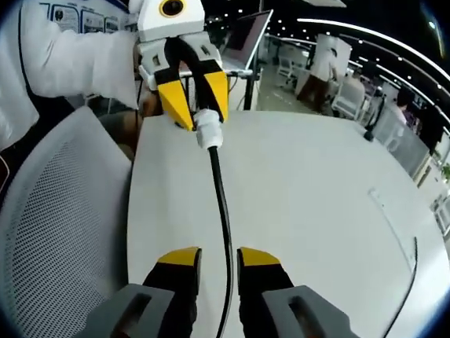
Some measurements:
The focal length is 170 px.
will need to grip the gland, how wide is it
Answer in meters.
0.019
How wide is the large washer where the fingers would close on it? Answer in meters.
Can't see any large washer
